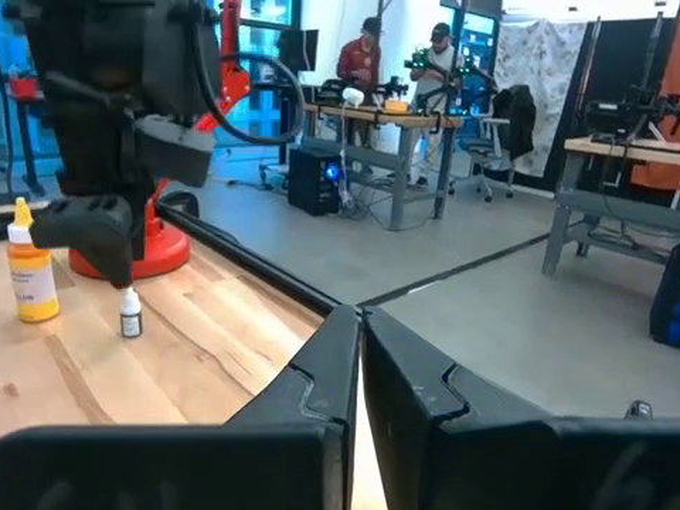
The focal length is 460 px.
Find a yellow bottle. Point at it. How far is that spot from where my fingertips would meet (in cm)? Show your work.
Where the fingertips would meet: pixel (368, 335), depth ≈ 10.9 cm
Yellow bottle: pixel (29, 259), depth ≈ 42.7 cm
Forward = object depth - fingertip depth = 42.7 - 10.9 = 31.8 cm
Right of the fingertips ≈ -28.6 cm
Down from the fingertips ≈ -1.5 cm
Straight-line distance = sqrt(forward^2 + right^2 + down^2) = sqrt(31.8^2 + (-28.6)^2 + (-1.5)^2) = 42.8 cm
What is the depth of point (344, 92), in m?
3.263
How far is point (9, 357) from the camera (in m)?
0.392
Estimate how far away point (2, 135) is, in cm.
341.2
